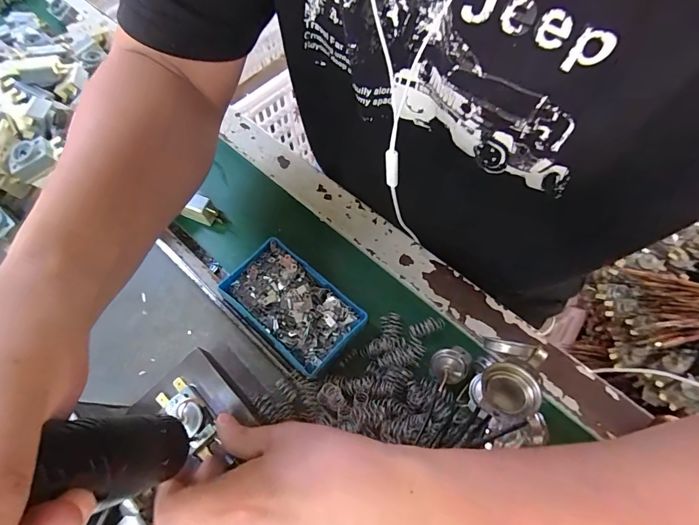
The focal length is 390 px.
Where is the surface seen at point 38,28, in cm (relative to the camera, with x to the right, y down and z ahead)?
(-41.1, -30.8, 48.6)

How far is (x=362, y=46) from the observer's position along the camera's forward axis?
0.838ft

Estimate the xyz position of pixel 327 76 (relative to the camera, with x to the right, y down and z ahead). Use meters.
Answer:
(-0.019, -0.146, 0.313)

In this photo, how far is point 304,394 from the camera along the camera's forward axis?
0.287 meters

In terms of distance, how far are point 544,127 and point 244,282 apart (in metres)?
0.247

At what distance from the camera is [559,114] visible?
22.3 cm

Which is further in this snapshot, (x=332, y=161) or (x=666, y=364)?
(x=666, y=364)

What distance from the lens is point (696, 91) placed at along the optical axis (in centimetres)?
17.6

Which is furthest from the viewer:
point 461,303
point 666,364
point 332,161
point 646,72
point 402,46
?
point 666,364

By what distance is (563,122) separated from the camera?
224mm

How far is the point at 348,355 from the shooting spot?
0.327m

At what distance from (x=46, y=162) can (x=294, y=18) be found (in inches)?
10.17

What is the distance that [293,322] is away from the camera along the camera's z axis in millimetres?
335

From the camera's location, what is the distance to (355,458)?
19.6 centimetres

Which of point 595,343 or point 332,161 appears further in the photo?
point 595,343

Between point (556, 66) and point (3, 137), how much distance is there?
0.442m

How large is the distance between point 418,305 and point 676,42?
0.227 metres

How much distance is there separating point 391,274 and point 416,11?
0.201 m

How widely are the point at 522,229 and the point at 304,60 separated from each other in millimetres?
212

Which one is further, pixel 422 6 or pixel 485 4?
pixel 422 6

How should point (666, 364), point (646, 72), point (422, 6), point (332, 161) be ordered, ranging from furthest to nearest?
1. point (666, 364)
2. point (332, 161)
3. point (422, 6)
4. point (646, 72)

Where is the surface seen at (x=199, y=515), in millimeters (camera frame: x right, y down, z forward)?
(-74, 124, 184)

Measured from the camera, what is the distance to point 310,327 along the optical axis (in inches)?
13.08
